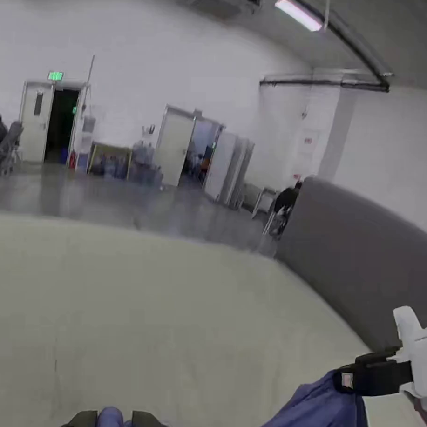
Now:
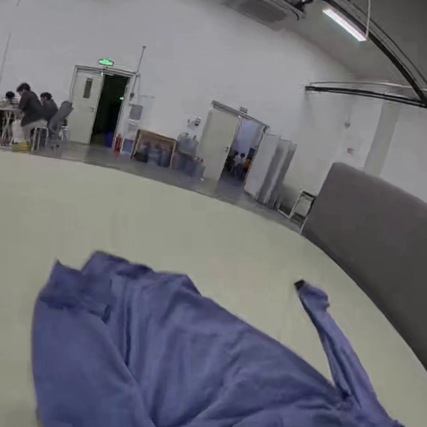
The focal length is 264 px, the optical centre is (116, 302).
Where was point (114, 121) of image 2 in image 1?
[67, 136]
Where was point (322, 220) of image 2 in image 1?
[296, 245]
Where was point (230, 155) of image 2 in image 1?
[188, 158]
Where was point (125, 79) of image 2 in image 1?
[75, 92]
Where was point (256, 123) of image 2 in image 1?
[212, 123]
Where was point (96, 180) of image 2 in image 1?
[35, 248]
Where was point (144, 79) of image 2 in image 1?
[95, 89]
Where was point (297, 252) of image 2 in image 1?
[274, 297]
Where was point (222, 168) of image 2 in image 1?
[180, 173]
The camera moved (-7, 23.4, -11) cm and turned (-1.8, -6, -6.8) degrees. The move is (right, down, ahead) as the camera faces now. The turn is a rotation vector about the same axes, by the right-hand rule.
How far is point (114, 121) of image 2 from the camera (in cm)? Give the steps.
Same point in image 1: (67, 136)
Lens distortion: too large to triangulate
Depth: about 603.6 cm
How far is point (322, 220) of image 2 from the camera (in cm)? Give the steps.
Same point in image 1: (296, 245)
Lens distortion: too large to triangulate
Depth: about 113.4 cm
